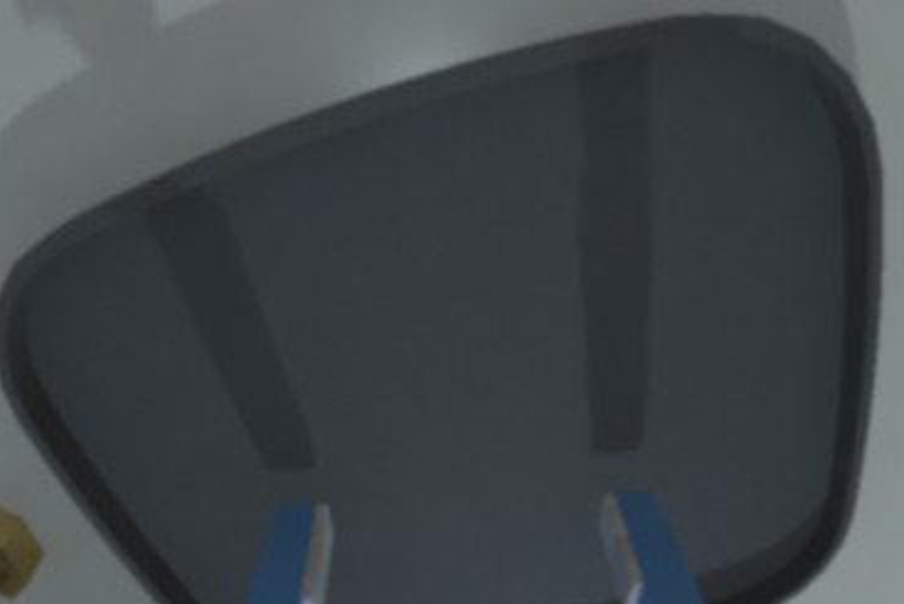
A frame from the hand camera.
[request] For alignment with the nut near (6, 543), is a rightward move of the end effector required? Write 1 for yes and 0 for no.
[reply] 0
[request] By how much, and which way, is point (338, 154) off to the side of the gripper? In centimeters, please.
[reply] 2.3 centimeters left
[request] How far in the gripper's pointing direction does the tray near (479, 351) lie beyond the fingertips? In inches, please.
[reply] 0.3 inches
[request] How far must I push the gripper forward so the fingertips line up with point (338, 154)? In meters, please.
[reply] 0.009 meters
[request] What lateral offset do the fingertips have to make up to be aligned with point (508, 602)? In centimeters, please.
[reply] 1.3 centimeters right
